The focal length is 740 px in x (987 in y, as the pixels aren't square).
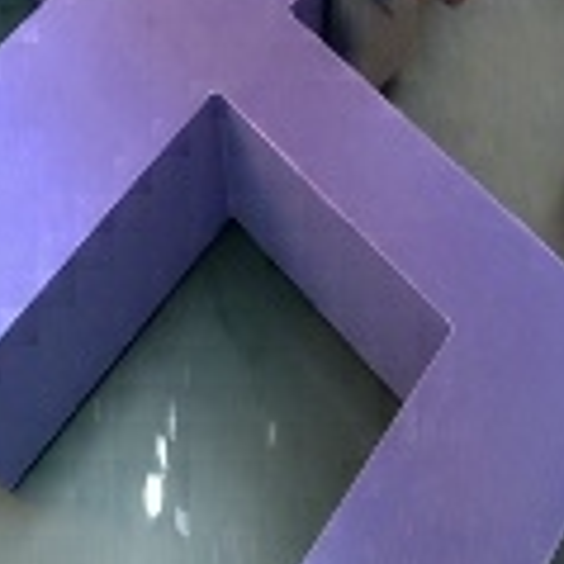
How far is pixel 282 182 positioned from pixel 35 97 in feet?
0.140

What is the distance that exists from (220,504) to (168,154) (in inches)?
1.70

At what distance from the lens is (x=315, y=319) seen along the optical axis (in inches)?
5.21

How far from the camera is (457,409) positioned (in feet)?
0.332

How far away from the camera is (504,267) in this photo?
0.108 meters

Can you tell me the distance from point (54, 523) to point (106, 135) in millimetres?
48

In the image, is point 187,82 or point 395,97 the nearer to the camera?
point 187,82

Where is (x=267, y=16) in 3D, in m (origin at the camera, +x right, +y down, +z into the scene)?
(-0.002, -0.035, 0.126)

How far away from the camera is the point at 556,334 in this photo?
104 mm

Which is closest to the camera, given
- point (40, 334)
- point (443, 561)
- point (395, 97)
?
point (443, 561)

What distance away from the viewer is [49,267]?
110 mm

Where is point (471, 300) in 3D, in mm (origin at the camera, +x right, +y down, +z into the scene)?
(27, 2, 106)

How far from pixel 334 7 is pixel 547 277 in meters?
0.055

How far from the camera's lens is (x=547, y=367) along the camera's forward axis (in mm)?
103

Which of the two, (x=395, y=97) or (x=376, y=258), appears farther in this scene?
(x=395, y=97)

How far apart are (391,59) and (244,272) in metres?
0.044

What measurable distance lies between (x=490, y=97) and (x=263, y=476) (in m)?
0.072

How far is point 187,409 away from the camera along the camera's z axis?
5.02 inches

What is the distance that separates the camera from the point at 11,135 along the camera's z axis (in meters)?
0.117

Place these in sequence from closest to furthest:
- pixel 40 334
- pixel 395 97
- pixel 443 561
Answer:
pixel 443 561
pixel 40 334
pixel 395 97

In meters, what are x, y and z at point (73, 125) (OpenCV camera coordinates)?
(-0.034, -0.019, 0.118)

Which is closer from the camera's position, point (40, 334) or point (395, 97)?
point (40, 334)

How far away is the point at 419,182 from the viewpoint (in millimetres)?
113
